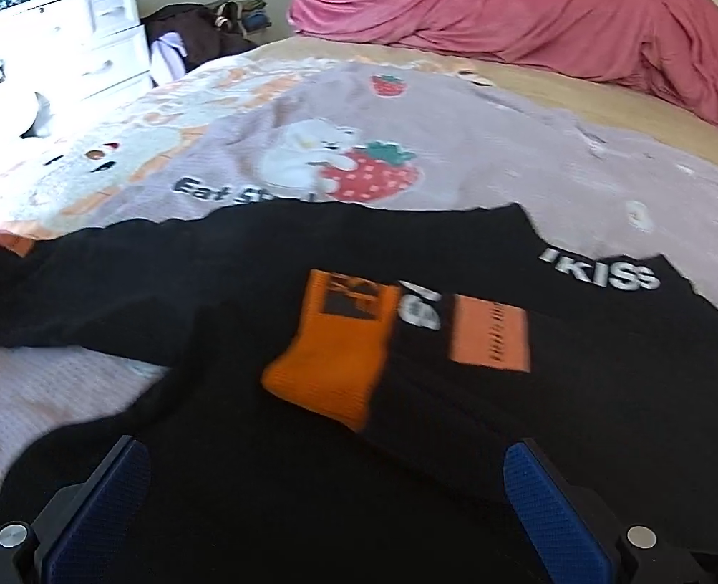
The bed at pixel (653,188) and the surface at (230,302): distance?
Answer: About 447 millimeters apart.
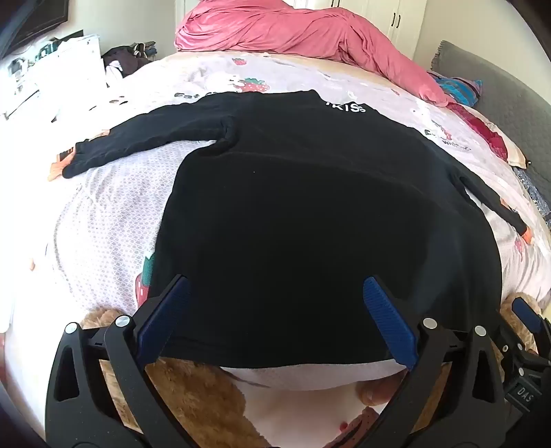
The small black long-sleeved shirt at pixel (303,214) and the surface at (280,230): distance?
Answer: About 26 millimeters apart.
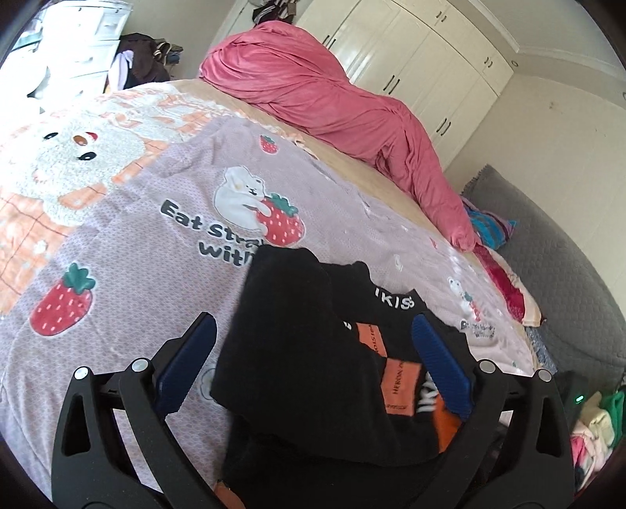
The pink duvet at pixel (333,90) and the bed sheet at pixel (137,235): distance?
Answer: About 1012 millimeters apart.
